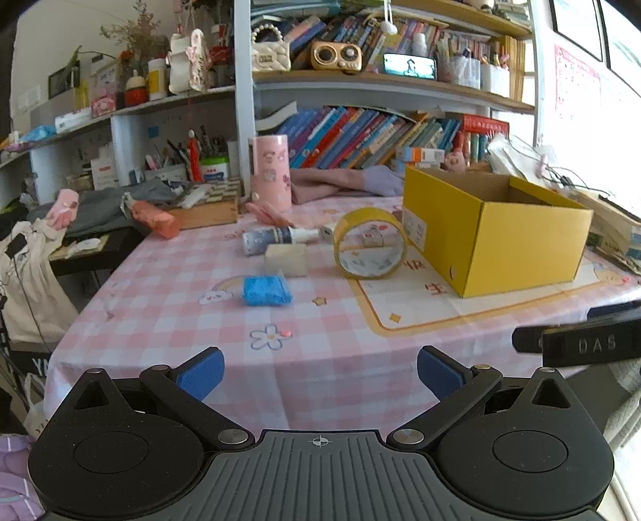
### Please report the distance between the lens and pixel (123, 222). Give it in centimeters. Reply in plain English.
In camera coordinates, pixel (123, 222) has a depth of 51.1 centimeters.

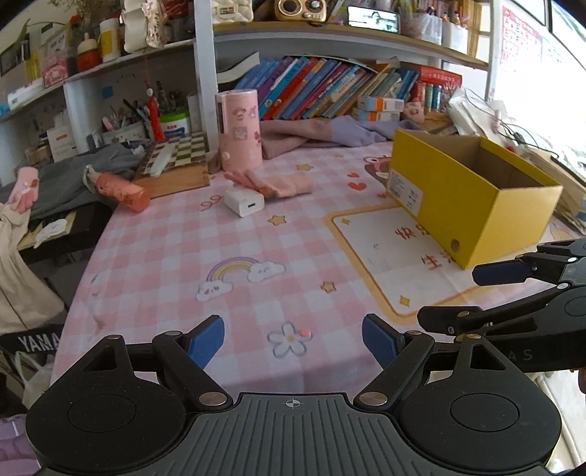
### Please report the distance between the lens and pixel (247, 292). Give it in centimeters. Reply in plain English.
In camera coordinates, pixel (247, 292) has a depth of 28.4 centimeters.

